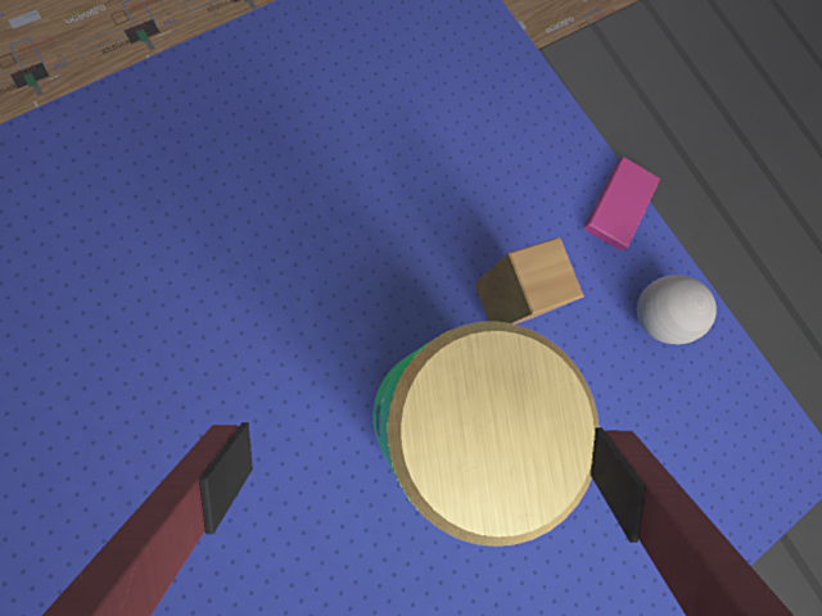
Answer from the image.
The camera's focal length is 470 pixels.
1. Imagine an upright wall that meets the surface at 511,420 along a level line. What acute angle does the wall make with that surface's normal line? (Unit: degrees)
0°
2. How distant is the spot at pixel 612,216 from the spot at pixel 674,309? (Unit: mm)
70 mm
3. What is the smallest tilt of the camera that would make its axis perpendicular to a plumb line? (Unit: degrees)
77°
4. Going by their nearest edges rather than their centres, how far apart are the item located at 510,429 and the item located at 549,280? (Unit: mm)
20 mm
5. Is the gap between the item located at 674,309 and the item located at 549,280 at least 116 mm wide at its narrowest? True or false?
False
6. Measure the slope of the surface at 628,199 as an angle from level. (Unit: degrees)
0°
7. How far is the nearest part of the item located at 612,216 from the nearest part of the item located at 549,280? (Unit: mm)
53 mm
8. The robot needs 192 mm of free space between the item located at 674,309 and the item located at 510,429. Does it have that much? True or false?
False
